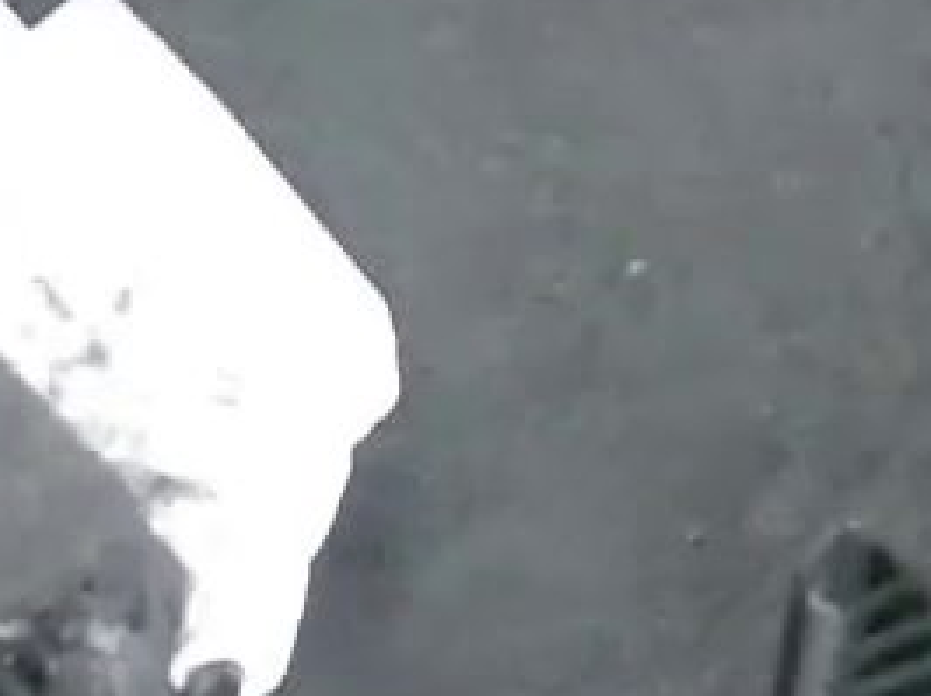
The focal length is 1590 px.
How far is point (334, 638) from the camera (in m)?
0.194
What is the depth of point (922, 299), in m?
0.178
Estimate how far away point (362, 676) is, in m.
0.197
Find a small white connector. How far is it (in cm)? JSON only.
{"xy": [78, 194], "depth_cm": 16.7}
